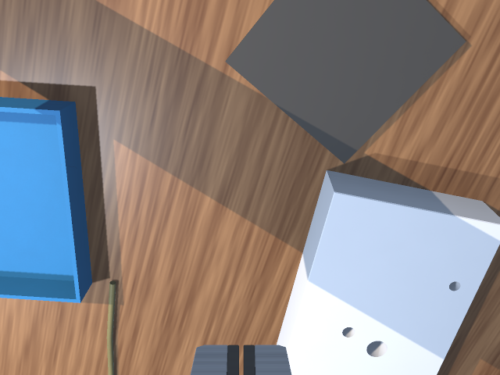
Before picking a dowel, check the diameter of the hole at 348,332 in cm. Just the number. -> 0.8
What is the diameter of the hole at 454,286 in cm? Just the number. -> 0.7
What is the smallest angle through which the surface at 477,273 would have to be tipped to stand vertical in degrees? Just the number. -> 90
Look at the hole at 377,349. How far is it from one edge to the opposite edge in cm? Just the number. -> 1.4
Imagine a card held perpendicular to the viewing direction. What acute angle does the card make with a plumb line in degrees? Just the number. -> 67
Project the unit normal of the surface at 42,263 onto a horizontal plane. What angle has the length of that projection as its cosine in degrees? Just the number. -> 90
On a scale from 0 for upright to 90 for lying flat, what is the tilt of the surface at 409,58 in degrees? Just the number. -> 90
